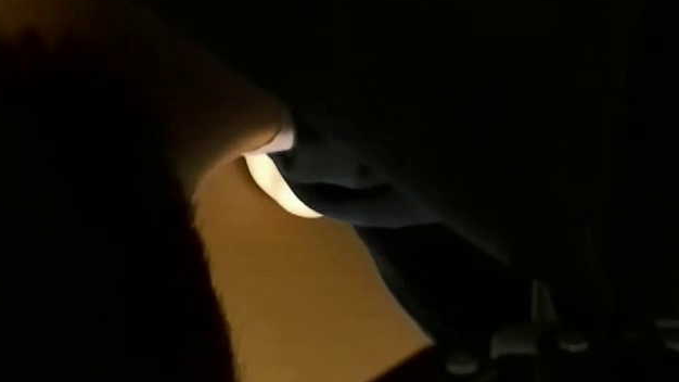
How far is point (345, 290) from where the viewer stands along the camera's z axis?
0.99m

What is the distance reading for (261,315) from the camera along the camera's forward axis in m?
0.90

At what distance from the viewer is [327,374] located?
94.1 cm

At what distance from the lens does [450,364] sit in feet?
0.39

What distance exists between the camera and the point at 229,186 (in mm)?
902

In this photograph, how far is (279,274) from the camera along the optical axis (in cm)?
92.5

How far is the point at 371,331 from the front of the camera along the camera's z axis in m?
1.01

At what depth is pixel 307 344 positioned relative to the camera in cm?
93.0

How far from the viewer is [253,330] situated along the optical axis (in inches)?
34.75
